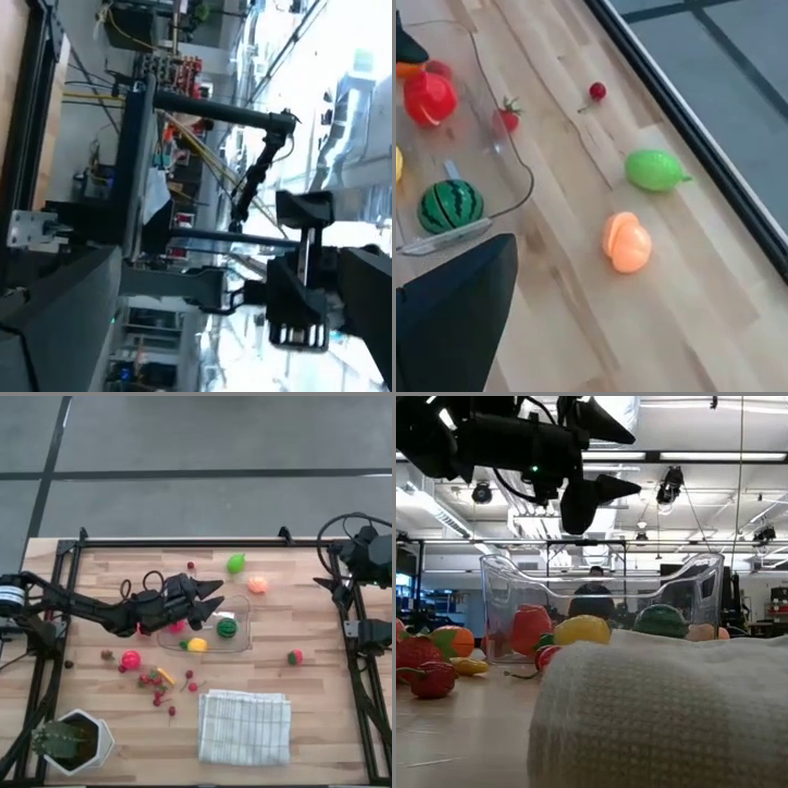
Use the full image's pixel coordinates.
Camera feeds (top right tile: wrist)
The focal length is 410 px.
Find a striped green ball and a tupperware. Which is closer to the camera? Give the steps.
Striped green ball: at (451, 208), depth ≈ 37.1 cm
Tupperware: at (509, 163), depth ≈ 49.4 cm
Comparison: 37.1 < 49.4
Answer: striped green ball
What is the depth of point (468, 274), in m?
0.079
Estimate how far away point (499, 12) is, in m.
0.627
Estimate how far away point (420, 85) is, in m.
0.456
